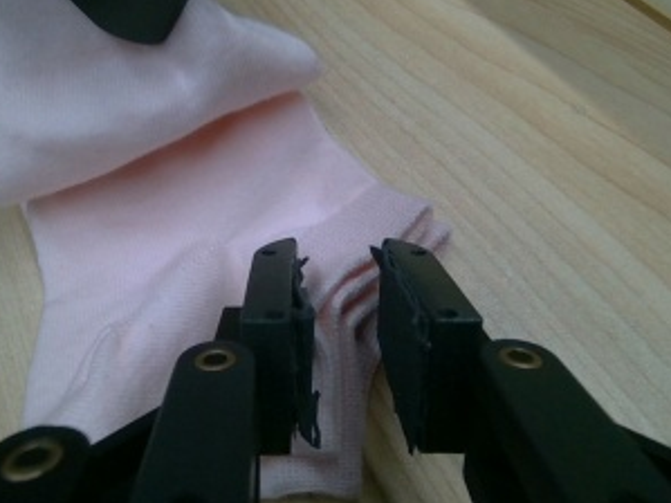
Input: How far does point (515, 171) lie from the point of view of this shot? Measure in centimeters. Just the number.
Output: 13.5
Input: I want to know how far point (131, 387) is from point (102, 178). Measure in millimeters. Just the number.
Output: 61
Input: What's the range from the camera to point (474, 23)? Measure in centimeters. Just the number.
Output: 16.2
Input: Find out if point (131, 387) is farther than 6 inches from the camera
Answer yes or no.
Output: no
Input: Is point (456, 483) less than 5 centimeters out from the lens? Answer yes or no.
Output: no
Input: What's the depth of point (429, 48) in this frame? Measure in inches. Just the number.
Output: 6.2
